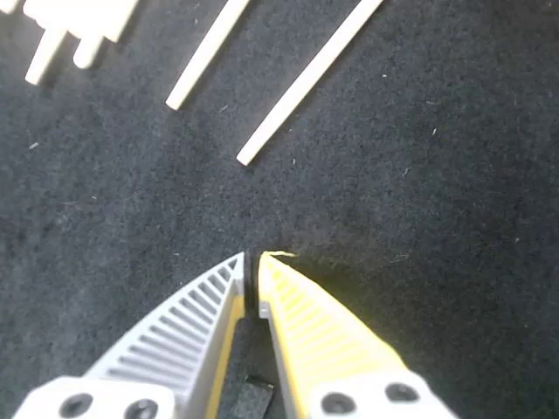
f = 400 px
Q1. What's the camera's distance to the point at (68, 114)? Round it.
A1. Approx. 5 in.

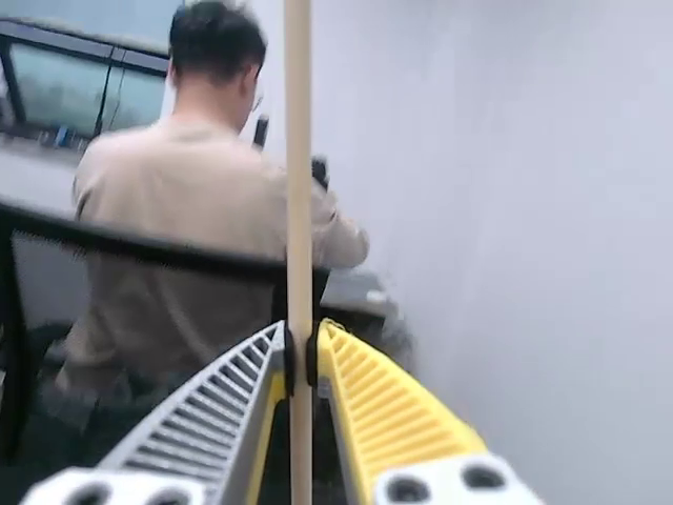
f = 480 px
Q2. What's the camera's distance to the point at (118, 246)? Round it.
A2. Approx. 23 in.

